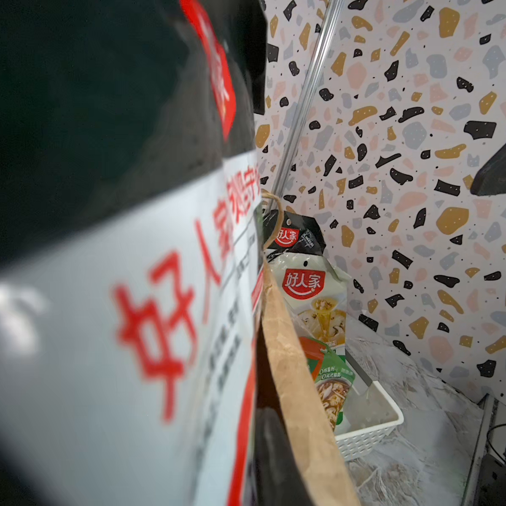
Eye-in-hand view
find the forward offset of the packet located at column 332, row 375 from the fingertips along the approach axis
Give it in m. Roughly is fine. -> About 0.22 meters
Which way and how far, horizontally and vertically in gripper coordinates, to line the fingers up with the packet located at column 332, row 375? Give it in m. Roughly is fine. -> 0.12 meters right / 0.22 meters down
